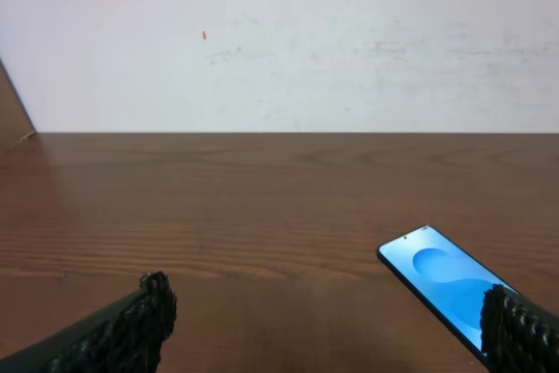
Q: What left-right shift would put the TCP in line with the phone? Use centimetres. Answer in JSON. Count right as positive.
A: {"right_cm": 10.9}
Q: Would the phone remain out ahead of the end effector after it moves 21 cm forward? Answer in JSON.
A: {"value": false}
